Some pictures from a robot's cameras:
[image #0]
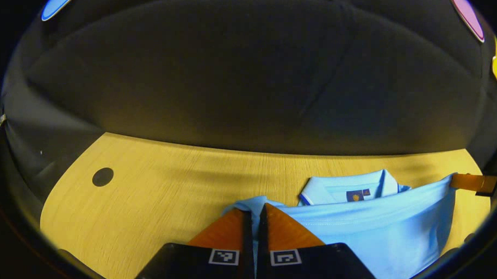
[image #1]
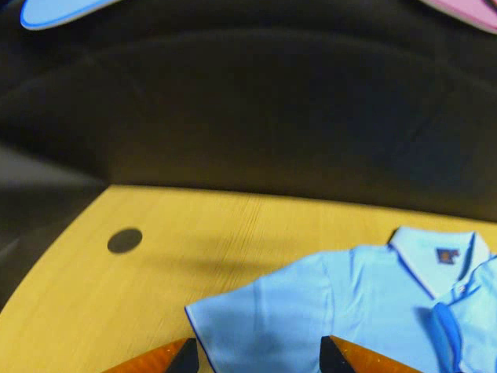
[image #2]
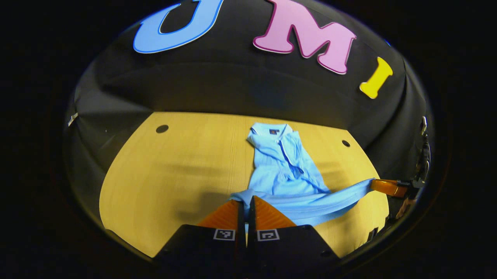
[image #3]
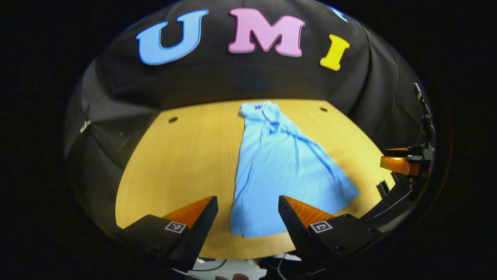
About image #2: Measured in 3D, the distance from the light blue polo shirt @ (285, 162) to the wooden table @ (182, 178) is 0.29m.
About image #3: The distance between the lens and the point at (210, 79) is 0.50m.
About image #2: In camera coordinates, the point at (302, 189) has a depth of 0.28m.
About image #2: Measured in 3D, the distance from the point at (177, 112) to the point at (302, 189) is 0.59m.
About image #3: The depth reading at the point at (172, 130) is 0.50m.
